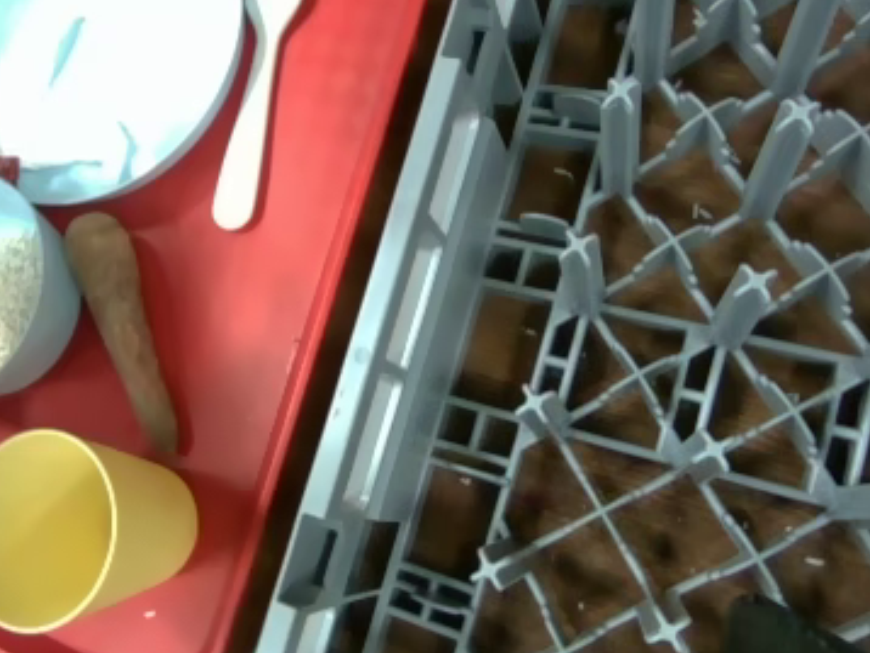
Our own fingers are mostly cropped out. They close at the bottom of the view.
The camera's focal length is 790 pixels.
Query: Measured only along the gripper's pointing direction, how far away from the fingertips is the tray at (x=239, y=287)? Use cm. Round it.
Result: About 29 cm along the axis.
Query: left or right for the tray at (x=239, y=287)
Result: Left for the tray at (x=239, y=287).
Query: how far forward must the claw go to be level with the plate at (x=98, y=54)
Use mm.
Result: About 400 mm.
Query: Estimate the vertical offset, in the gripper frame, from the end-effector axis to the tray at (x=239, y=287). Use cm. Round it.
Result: Move the gripper 6 cm down.
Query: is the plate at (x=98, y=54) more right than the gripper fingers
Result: no
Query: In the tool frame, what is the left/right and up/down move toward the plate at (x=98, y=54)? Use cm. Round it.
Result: It's 14 cm left and 4 cm up.
